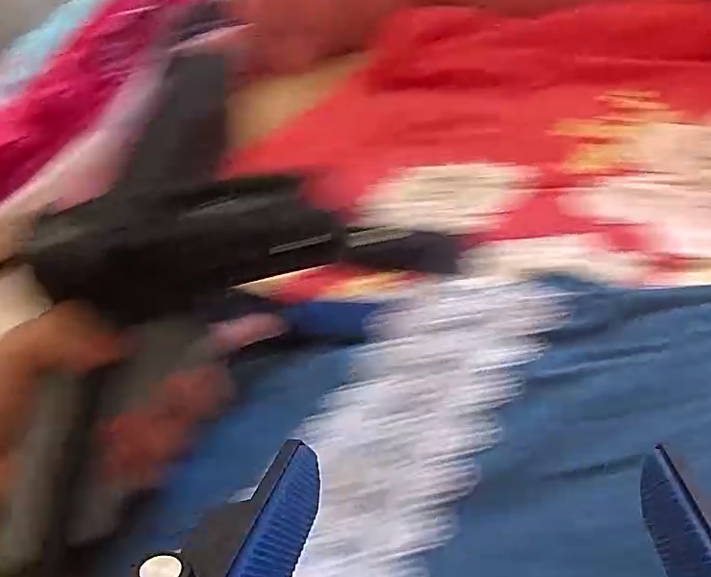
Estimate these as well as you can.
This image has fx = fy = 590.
What's the distance to the surface at <620, 410> from the camera position, in cm? Reply in plain English.
Answer:
Along the camera's viewing axis, the surface at <620, 410> is 19 cm out.
How much farther from the camera is the surface at <527, 194> than the surface at <425, 575>, in cm? Reply in plain English.
Answer:
Seen from the camera, the surface at <527, 194> lies further off than the surface at <425, 575> by about 18 cm.
Distance from the surface at <620, 410> to the surface at <378, 459>, in cm? Reply in plain English.
Answer:
The surface at <378, 459> and the surface at <620, 410> sit about 9 cm from each other.
Which one's further back, the surface at <525, 446> or the surface at <603, 39>? Reply in plain English.
Answer:
Comparing how far the surface at <525, 446> and the surface at <603, 39> are from the camera, the farther is the surface at <603, 39>.
So how far is the surface at <527, 194> from the surface at <425, 575>, in cm? Reply in plain English.
Answer:
Going straight from the surface at <527, 194> to the surface at <425, 575> covers 25 cm.
